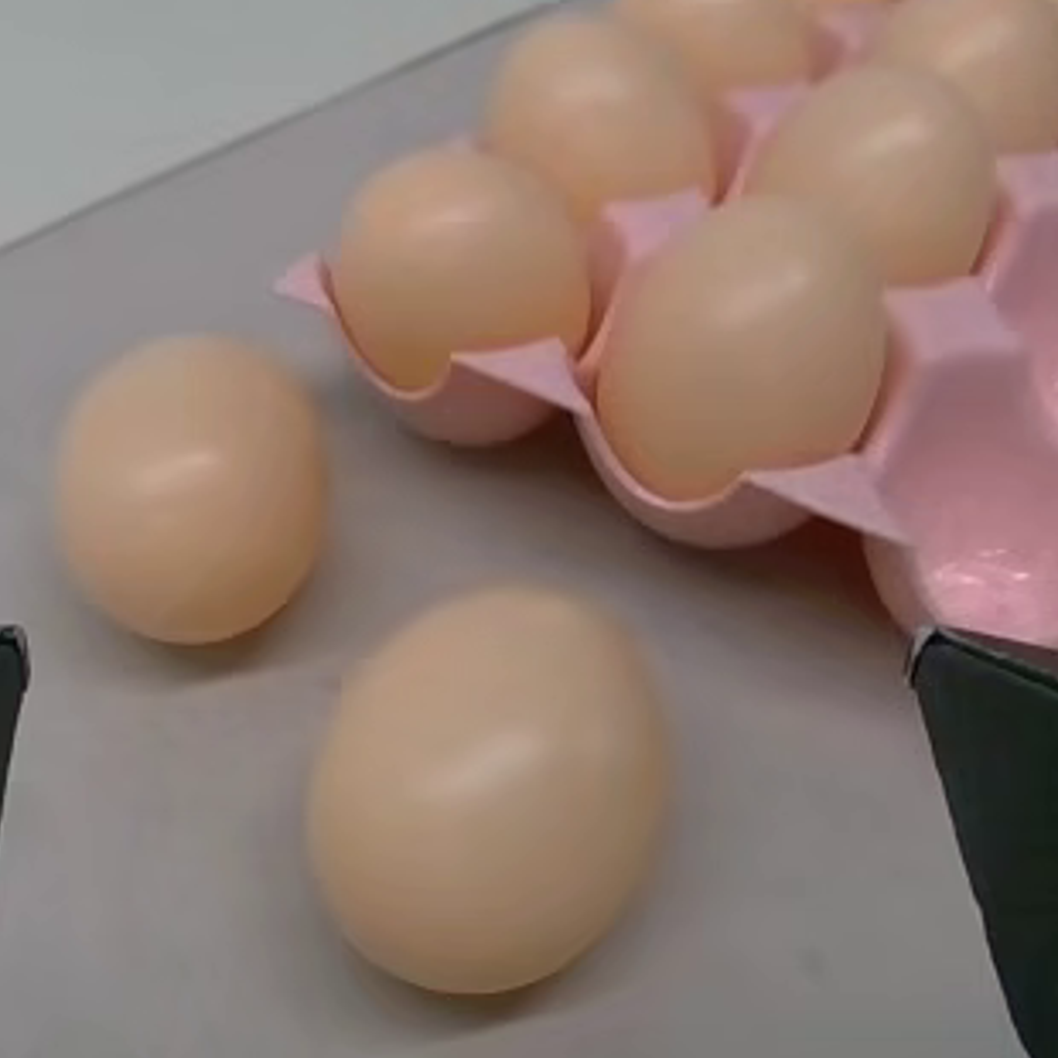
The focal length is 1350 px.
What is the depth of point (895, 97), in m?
0.209
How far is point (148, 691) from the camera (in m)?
0.189
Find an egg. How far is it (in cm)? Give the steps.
Pixel: (489, 776)
Edges: (489, 592), (489, 991)
Size in pixels = 991 - 592 = 399 px
Real size ≈ 4.6 cm
Depth = focal length * real size / size in pixels = 1350 * 4.6 / 399 = 15.6 cm
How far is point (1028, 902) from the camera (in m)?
0.088
